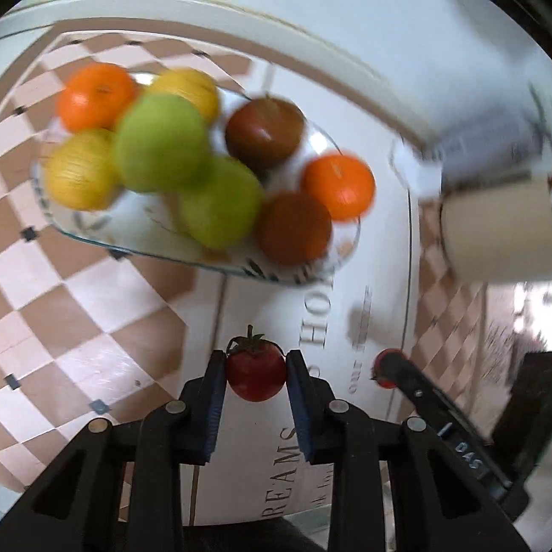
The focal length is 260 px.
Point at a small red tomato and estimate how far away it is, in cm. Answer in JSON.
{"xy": [255, 374], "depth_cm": 10.9}
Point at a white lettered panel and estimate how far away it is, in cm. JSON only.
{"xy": [273, 446], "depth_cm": 20.7}
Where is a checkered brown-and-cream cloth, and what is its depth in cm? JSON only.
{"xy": [40, 297], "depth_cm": 14.2}
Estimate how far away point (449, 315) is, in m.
0.334
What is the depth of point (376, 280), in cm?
26.2
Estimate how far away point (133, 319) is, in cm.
17.0
